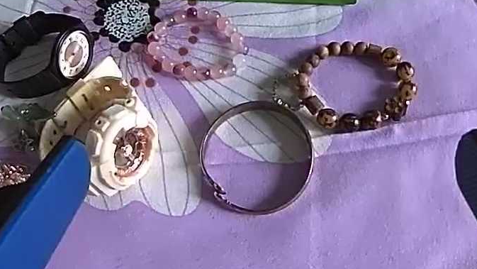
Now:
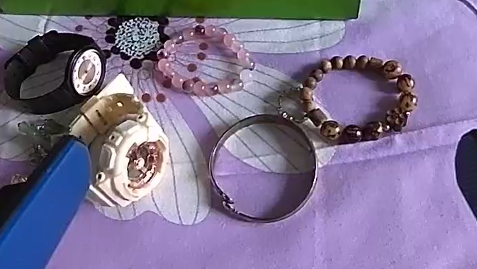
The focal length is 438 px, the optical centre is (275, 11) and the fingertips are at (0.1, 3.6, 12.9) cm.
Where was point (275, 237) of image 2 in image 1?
[270, 229]
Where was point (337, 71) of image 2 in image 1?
[334, 57]
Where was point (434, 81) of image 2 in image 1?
[434, 70]
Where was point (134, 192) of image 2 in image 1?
[121, 181]
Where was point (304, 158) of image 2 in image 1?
[299, 147]
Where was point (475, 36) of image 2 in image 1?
[476, 25]
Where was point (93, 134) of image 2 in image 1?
[79, 119]
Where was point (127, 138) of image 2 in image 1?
[115, 123]
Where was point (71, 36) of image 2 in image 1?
[58, 17]
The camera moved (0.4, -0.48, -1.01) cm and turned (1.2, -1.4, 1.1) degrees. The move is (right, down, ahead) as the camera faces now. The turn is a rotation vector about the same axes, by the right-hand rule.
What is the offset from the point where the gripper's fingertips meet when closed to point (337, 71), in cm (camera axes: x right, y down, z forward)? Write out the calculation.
Same point in image 1: (334, 57)
Lens distortion: small
Without the rotation = (334, 57) rotated by (-1.2, 1.4, -1.1) degrees = (346, 65)
Parallax in x = 346 - 337 = 9 px, too small to triangulate
Depth: about 26.9 cm
Right of the camera = (x - centre x) * depth / focal length = (337 - 275) * 26.9 / 438 = 3.8 cm
Down from the camera = (y - centre y) * depth / focal length = (71 - 11) * 26.9 / 438 = 3.7 cm
From the fingertips = (right, down, depth) - fingertips = (3.8, 3.7, 26.9) - (0.1, 3.6, 12.9) = (3.7, 0.1, 14.0) cm
If I closed now, would that point be between the fingertips? no
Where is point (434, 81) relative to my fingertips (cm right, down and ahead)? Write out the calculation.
Same point in image 1: (434, 70)
Lens distortion: significant, but it mostly cancels in the depth
Without the rotation = (434, 70) rotated by (-1.2, 1.4, -1.1) degrees = (448, 77)
Parallax in x = 448 - 434 = 14 px
Pixels from centre = 448 - 275 = 173 px
Depth = (focal length * move right - pixels from centre * move ahead) / parallax = (438 * 0.4 - 173 * (-1.01)) / 14 = (175.2 - (-174.73)) / 14 = 349.93 / 14 = 25.0 cm
Right of the camera: about 9.7 cm
Down from the camera: about 4.2 cm
From the fingertips = (right, down, depth) - fingertips = (9.7, 4.2, 25.0) - (0.1, 3.6, 12.9) = (9.6, 0.6, 12.1) cm
If I closed now, would that point be between the fingertips? no
